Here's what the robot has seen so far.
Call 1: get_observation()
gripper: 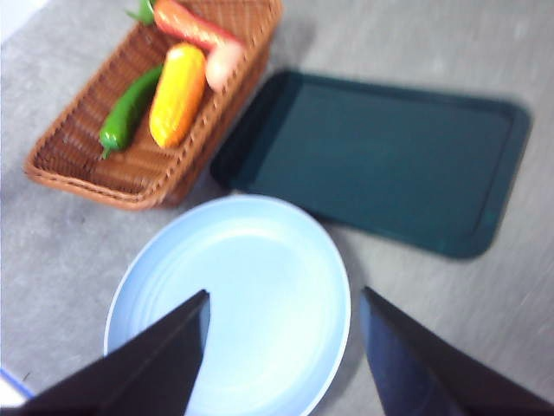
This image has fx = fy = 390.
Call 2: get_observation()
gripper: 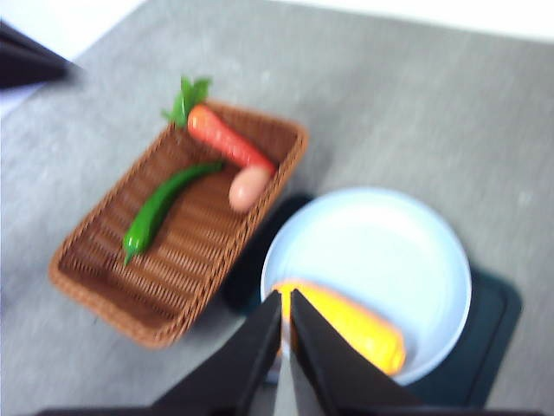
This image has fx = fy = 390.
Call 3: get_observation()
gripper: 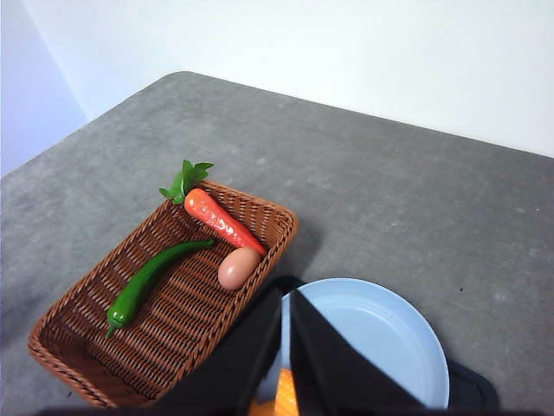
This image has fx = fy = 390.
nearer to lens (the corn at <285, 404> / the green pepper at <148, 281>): The corn
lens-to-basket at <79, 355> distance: 0.446 metres
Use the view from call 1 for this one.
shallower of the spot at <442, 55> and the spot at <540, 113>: The spot at <540, 113>
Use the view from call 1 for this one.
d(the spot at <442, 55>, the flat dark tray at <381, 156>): 0.140 metres
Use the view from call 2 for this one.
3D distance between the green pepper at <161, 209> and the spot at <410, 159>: 0.320 metres
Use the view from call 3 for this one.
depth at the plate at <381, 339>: 0.426 metres
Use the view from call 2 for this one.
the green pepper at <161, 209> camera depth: 0.485 metres
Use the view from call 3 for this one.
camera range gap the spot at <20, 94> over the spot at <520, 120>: 0.566 metres
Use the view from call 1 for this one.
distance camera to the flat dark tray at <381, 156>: 0.357 metres
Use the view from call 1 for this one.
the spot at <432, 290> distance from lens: 0.287 metres
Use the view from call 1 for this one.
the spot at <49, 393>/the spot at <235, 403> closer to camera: The spot at <49, 393>
